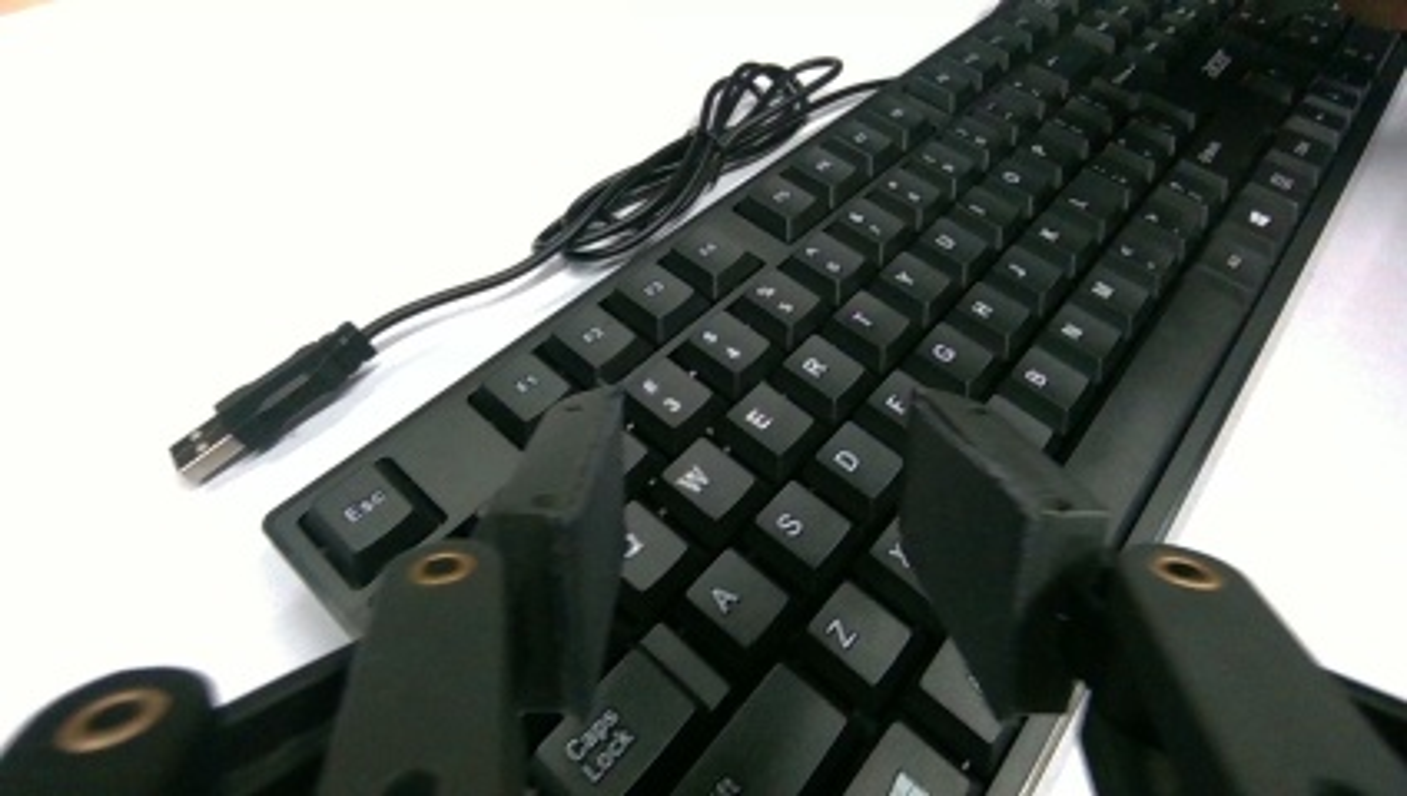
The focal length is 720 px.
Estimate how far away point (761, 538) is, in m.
0.133
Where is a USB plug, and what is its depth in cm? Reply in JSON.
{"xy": [260, 409], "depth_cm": 15.5}
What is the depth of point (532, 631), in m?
0.073
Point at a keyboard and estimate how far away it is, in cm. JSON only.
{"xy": [1023, 240], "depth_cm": 18.7}
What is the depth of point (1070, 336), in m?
0.167
